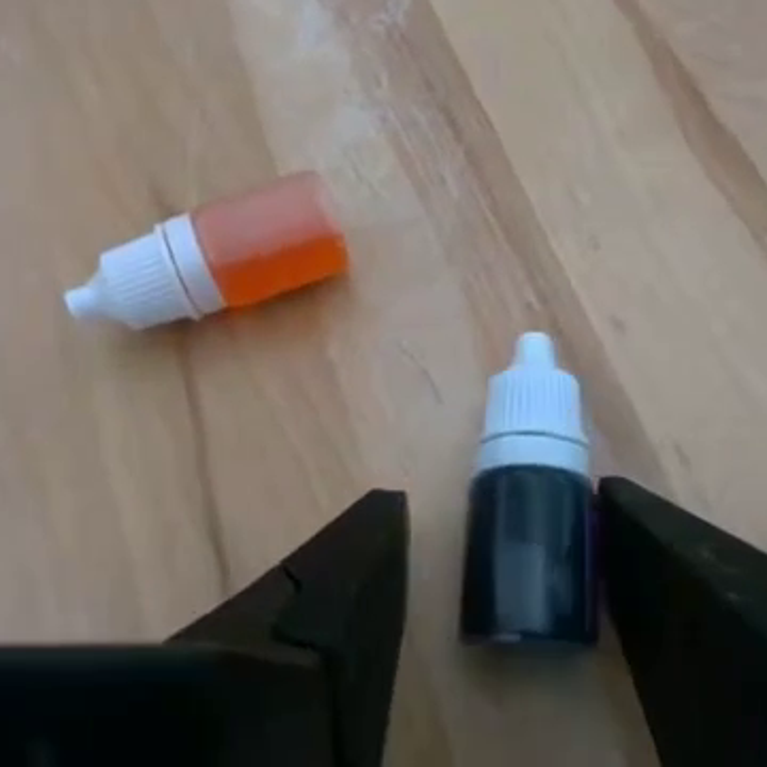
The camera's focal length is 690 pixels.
Input: Which way, rightward or leftward in the camera's view, must the white cap at pixel column 531, row 433 be slid to knock into the bottle at pixel column 252, row 246?
a: rightward
b: leftward
Output: b: leftward
Input: To crop this photo so the bottle at pixel column 252, row 246 stays in but the white cap at pixel column 531, row 433 is cut off, which side should I trim from, right or left?
a: right
b: left
Output: a: right
Input: After applying np.flipud to the image, which would appear lower, the white cap at pixel column 531, row 433 or the bottle at pixel column 252, row 246?
a: the white cap
b: the bottle
Output: b: the bottle
